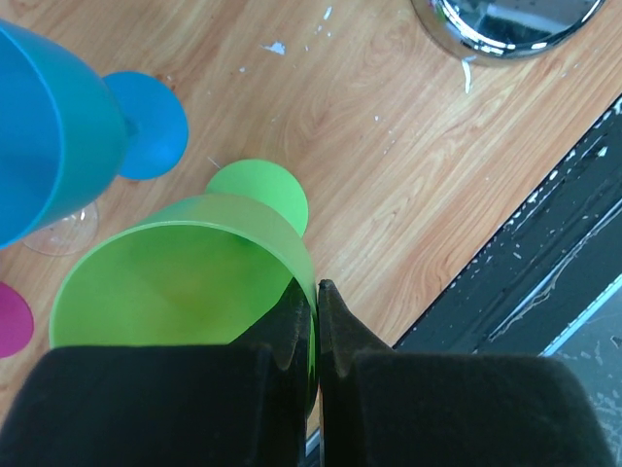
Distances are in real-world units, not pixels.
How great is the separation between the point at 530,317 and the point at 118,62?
39.1 centimetres

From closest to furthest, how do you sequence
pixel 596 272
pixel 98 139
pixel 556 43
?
pixel 98 139 < pixel 556 43 < pixel 596 272

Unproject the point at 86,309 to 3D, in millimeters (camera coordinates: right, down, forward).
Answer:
(-74, 23, 121)

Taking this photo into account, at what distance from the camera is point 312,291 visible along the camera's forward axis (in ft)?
0.401

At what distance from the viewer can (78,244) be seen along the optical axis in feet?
0.967

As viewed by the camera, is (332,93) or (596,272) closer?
(332,93)

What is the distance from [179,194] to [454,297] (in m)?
0.245

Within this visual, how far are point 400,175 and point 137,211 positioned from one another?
0.206 meters

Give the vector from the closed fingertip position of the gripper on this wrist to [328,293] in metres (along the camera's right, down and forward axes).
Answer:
(0.004, 0.000, -0.026)

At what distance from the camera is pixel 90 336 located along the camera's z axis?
0.123m

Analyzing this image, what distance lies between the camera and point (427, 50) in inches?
10.64

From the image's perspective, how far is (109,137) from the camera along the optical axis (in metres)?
0.153

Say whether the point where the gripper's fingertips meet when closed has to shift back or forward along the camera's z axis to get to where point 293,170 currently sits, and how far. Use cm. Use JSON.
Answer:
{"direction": "forward", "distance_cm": 14.1}

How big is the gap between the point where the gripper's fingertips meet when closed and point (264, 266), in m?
0.042

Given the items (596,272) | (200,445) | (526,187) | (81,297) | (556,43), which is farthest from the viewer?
(596,272)

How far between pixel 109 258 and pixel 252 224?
4.9 centimetres

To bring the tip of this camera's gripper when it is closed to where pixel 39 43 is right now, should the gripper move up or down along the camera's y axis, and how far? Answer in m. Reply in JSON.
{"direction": "up", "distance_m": 0.083}

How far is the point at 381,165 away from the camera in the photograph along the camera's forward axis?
0.293m

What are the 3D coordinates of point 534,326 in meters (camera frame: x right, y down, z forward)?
(0.198, 0.081, 0.343)

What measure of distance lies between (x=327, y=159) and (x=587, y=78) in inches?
8.12

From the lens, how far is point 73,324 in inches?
4.55

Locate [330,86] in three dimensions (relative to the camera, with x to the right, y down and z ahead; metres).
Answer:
(0.010, -0.109, 0.273)

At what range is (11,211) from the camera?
0.148 metres

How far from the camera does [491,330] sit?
13.47 inches

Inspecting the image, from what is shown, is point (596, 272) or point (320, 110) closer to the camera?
point (320, 110)

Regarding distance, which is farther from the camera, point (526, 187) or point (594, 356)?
point (594, 356)

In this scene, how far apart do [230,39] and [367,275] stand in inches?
8.13
